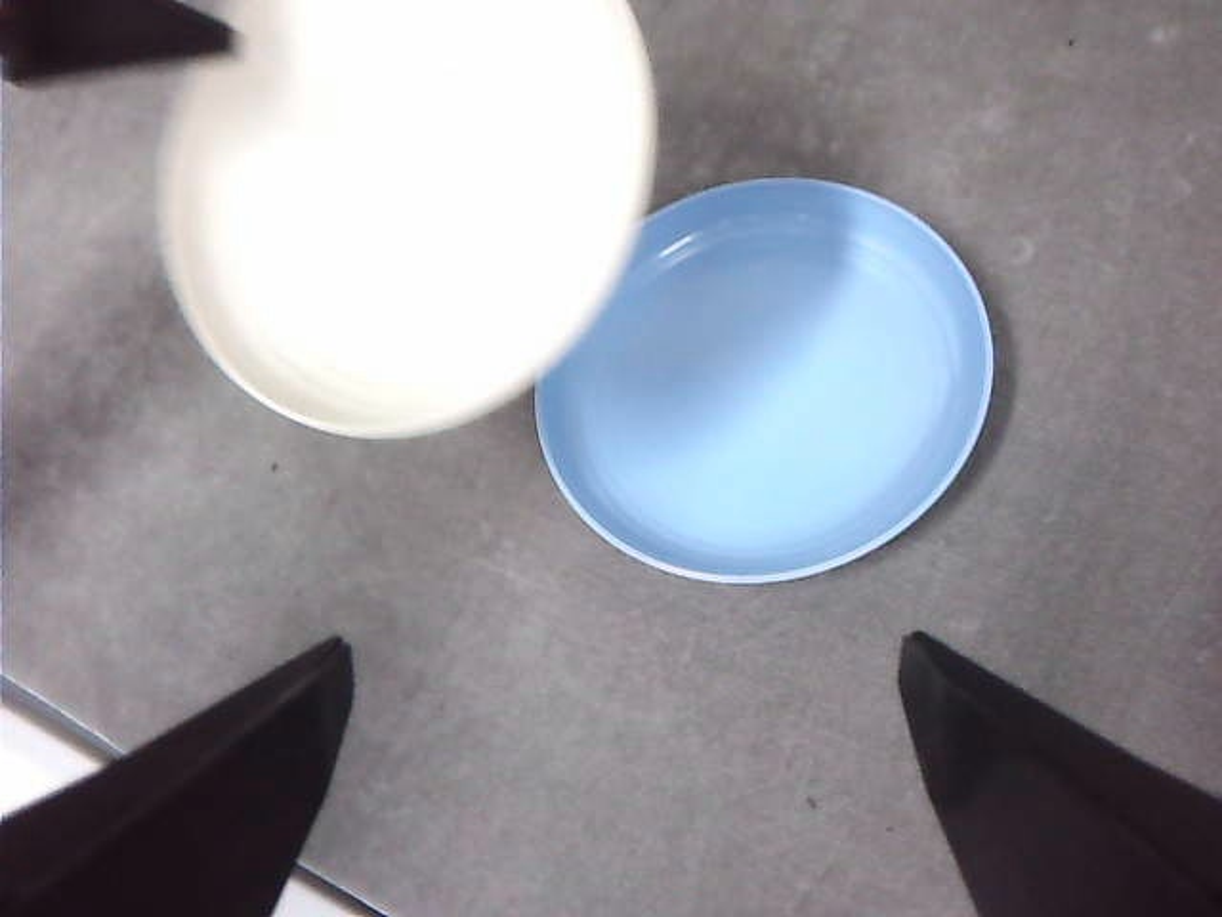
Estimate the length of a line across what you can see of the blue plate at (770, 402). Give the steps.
Real size ≈ 19.7 cm
Opposite edges: (657, 566), (895, 206)
Apparent size = √((895 - 657)² + (566 - 206)²) = 432 px
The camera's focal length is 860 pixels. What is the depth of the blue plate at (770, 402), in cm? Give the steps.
Depth = focal length × real size / apparent size = 860 × 19.7 / 432 = 39.2 cm
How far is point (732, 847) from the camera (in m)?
0.325
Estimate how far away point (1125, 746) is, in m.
0.306
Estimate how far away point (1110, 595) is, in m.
0.327
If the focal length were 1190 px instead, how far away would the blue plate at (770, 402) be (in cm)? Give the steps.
Depth = focal length × real size / apparent size = 1190 × 19.7 / 432 = 54.3 cm
